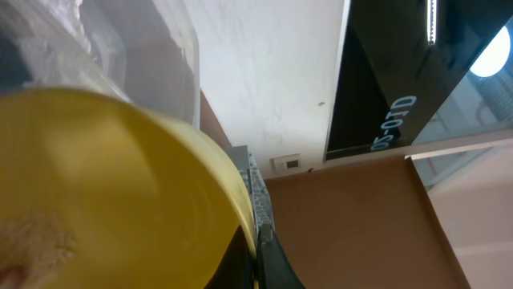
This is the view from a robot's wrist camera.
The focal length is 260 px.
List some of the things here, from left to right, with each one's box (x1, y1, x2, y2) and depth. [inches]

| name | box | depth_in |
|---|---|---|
| clear plastic container | [0, 0, 200, 127] | 12.2 |
| black sign panel | [326, 0, 513, 160] | 32.7 |

